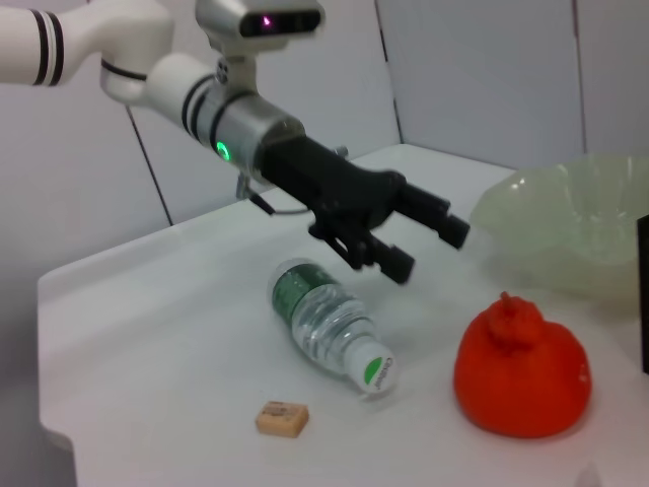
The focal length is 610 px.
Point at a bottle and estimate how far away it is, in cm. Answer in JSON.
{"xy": [330, 324], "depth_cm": 46.1}
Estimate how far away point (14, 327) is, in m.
0.880
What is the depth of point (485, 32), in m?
0.749
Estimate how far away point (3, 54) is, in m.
0.448
